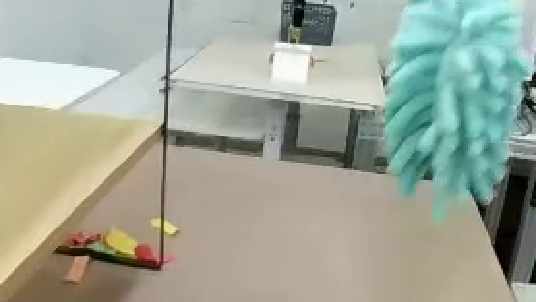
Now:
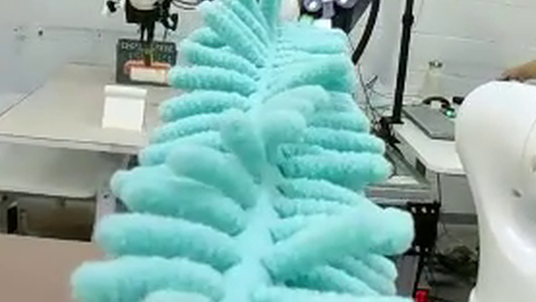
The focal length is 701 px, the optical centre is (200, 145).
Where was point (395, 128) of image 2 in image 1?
[534, 92]
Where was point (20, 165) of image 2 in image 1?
[196, 109]
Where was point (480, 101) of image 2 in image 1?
out of view
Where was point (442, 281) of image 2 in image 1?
out of view
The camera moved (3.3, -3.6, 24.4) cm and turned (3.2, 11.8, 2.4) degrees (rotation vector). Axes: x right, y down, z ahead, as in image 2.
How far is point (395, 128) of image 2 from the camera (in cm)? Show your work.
In image 1: (534, 92)
Lens distortion: too large to triangulate
Depth ≈ 202.1 cm
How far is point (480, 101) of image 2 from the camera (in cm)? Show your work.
In image 1: out of view, so can't triangulate
Depth ≈ 67.5 cm
